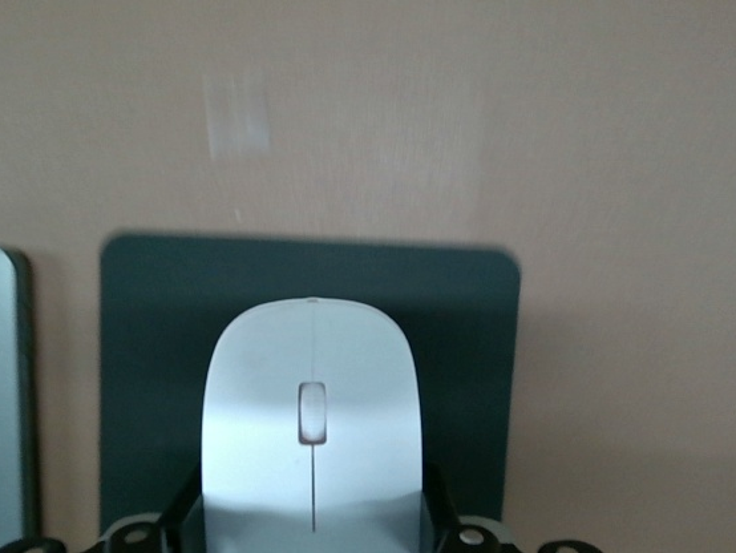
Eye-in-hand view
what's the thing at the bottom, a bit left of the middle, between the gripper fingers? that's a white computer mouse with a scroll wheel.
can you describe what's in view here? a white computer mouse sits on a dark mat with rounded corners, on a plain tan surface. black gripper parts show along the bottom edge, and part of a pale object with a dark edge is at the far left. there's also a faint pale patch on the surface near the top.
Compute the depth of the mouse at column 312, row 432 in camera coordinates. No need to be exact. Around 14 cm.
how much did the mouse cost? i can't tell its price from a photo.
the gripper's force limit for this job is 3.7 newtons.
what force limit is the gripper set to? it's set to 3.7 newtons.
